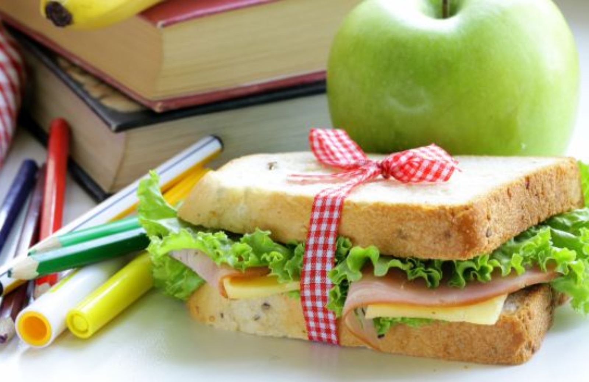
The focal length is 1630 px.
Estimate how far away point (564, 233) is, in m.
0.472
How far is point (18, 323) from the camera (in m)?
0.481
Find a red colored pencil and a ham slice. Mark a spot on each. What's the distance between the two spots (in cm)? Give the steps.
Red colored pencil: at (53, 190), depth ≈ 56.5 cm
Ham slice: at (424, 295), depth ≈ 45.1 cm
Difference in the image plane ≈ 12.3 cm
Depth difference = 56.5 - 45.1 = 11.4 cm
Straight-line distance = √(difference in the image plane² + depth difference²) = √(12.3² + 11.4²) = 16.8 cm
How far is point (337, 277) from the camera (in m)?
0.457
